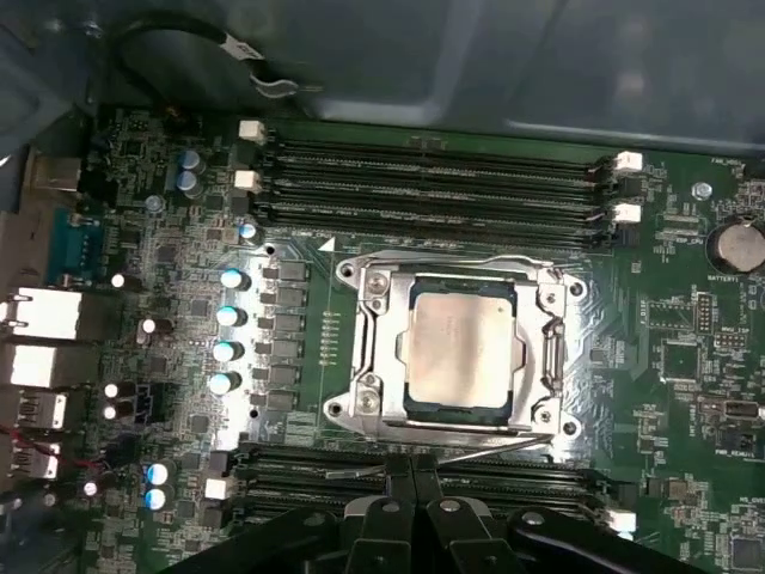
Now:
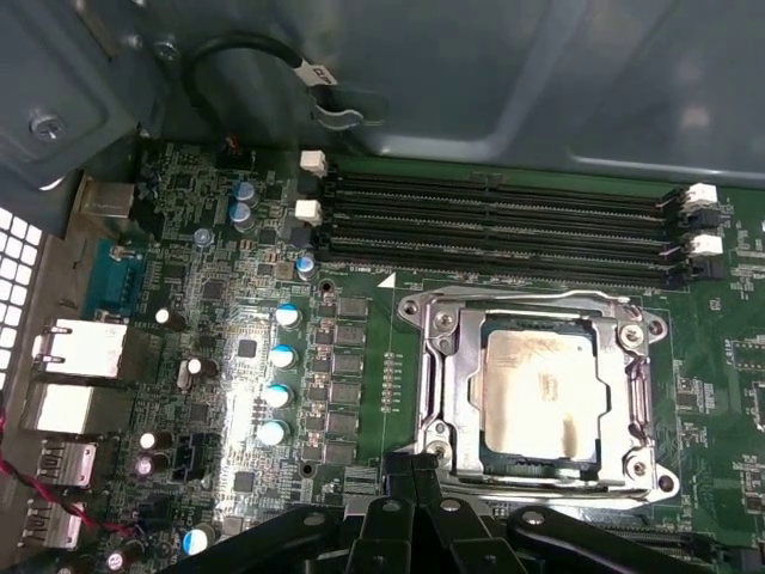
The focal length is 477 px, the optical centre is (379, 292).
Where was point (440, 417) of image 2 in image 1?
[370, 370]
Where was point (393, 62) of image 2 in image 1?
[316, 38]
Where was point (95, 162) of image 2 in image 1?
[41, 137]
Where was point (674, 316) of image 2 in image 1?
[596, 278]
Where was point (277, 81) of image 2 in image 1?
[210, 53]
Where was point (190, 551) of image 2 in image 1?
[153, 481]
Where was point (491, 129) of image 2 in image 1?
[427, 95]
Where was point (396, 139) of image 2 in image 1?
[336, 104]
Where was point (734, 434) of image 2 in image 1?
[638, 386]
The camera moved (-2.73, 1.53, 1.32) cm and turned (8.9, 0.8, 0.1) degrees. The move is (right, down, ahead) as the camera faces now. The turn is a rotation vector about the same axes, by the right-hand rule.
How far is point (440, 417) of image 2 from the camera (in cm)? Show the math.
In image 1: (370, 370)
Lens distortion: small
Without the rotation = (370, 370) rotated by (-8.9, -0.8, -0.1) degrees = (363, 449)
Disparity in x = 363 - 440 = -77 px
Pixels from centre = 363 - 379 = -16 px
Depth = (focal length × move right - pixels from centre × move ahead) / disparity = (477 × (-2.73) - (-16) × 1.32) / (-77) = (-1302.21 - (-21.12)) / (-77) = -1281.09 / (-77) = 16.6 cm
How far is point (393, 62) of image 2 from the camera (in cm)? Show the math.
In image 1: (316, 38)
Lens distortion: small
Without the rotation = (316, 38) rotated by (-8.9, -0.8, -0.1) degrees = (313, 126)
Disparity in x = 313 - 393 = -80 px
Pixels from centre = 313 - 379 = -66 px
Depth = (focal length × move right - pixels from centre × move ahead) / disparity = (477 × (-2.73) - (-66) × 1.32) / (-80) = (-1302.21 - (-87.12)) / (-80) = -1215.09 / (-80) = 15.2 cm
